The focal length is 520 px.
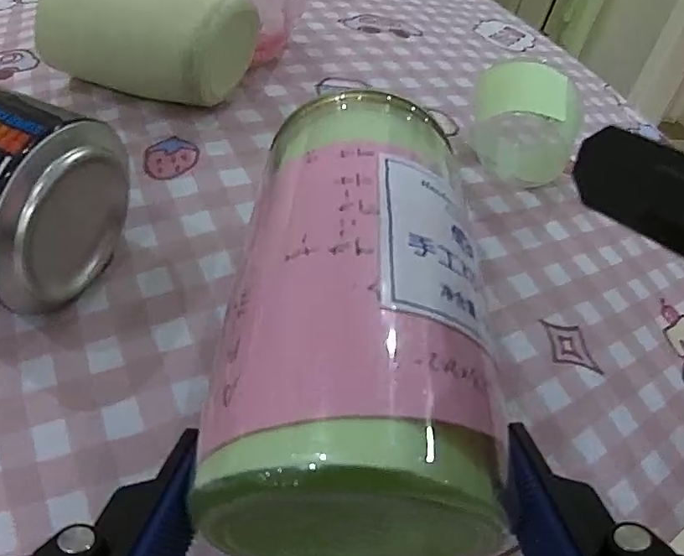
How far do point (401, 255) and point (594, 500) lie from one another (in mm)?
62

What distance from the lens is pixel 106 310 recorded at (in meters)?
0.164

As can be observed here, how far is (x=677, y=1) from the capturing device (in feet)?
4.970

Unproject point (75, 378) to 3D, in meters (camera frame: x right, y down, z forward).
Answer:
(-0.084, 0.031, 0.145)

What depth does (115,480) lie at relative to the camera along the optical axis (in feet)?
0.418

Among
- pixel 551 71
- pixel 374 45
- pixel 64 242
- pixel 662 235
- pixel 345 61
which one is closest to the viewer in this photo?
pixel 662 235

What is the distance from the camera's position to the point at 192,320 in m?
0.169

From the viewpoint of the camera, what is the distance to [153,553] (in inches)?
2.98

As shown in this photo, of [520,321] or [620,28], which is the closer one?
[520,321]

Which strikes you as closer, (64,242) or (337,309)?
(337,309)

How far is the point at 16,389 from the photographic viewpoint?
13.7cm

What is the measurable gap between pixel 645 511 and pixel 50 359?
8.40 inches

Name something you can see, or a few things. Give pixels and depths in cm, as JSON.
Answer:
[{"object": "tall pink-and-green cup", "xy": [355, 329], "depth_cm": 9.1}, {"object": "pale green cup", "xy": [146, 36], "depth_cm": 20.7}]

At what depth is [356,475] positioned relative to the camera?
0.074 metres

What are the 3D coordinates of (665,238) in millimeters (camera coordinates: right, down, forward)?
(58, -8, 80)

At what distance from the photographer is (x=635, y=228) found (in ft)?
0.287

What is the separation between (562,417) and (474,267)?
0.294 feet

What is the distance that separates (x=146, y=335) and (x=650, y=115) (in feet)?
7.885
